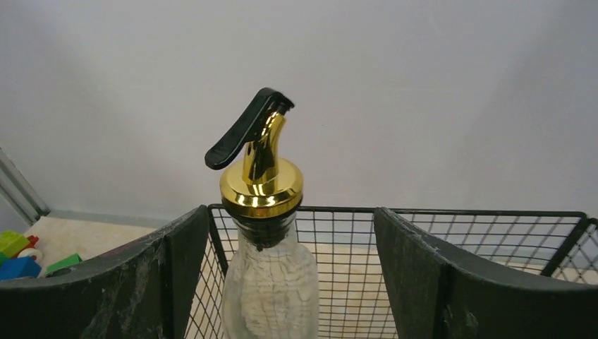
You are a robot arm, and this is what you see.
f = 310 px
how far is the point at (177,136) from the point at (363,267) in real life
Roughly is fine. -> About 33 cm.
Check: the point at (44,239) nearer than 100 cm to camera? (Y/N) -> Y.
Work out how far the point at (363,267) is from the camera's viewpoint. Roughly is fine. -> About 44 cm.
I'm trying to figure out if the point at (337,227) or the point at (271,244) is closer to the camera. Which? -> The point at (271,244).
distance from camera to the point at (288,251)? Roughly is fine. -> About 15 cm.
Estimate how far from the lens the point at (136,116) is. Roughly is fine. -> About 43 cm.
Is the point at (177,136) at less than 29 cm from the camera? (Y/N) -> N.
